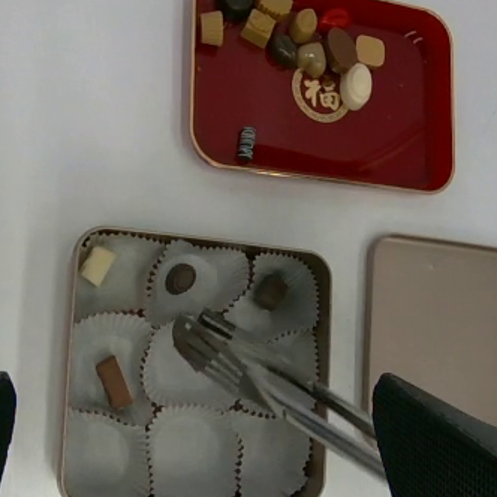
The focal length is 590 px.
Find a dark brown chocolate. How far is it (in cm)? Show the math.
Location: (273, 289)
Edge pixels: (259, 307), (281, 278)
Size in the image = sqrt((281 - 259)**2 + (307 - 278)**2) = 36 px
Actual size ~ 2.7 cm
Distance = focal length * actual size / size in the image = 590 * 2.7 / 36 = 44.2 cm
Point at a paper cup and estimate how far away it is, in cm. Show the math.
Location: (193, 442)
Edge pixels: (150, 454), (238, 454)
Size in the image = 238 - 150 = 88 px
Actual size ~ 6.3 cm
Distance = focal length * actual size / size in the image = 590 * 6.3 / 88 = 42.2 cm
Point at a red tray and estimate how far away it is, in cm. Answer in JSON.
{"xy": [395, 144], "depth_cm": 51.2}
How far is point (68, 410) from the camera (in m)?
0.390
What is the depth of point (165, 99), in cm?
45.4
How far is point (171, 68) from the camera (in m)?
0.457
